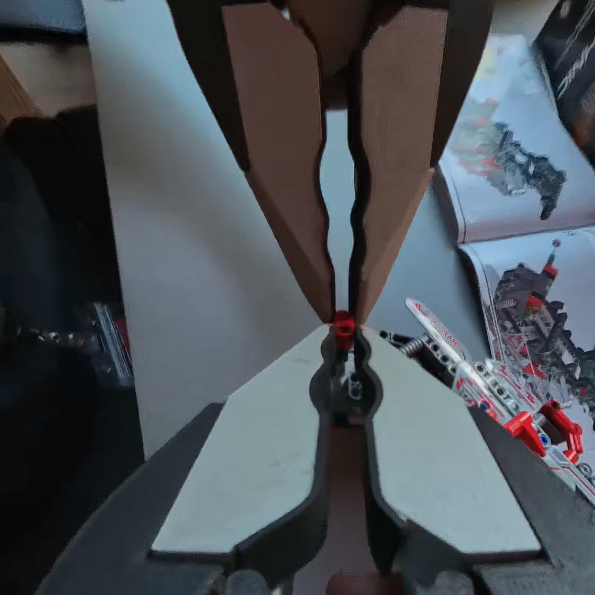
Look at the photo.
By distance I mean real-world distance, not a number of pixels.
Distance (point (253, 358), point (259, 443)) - 7.0 inches
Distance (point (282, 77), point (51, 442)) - 11.2 inches
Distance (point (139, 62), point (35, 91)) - 44.0 inches
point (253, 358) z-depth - 10.1 inches
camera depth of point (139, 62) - 13.9 inches
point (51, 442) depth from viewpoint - 11.4 inches
